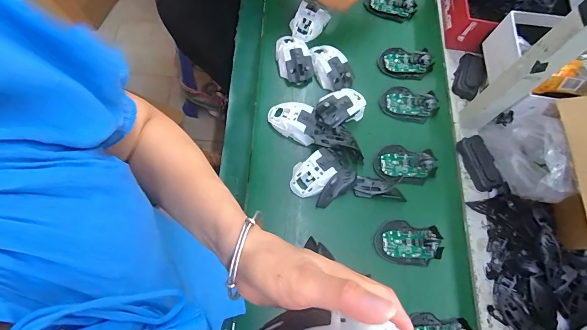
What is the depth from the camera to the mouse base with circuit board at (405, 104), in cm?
68.3
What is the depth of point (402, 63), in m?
0.706
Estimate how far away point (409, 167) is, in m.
0.629
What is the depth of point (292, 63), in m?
0.671
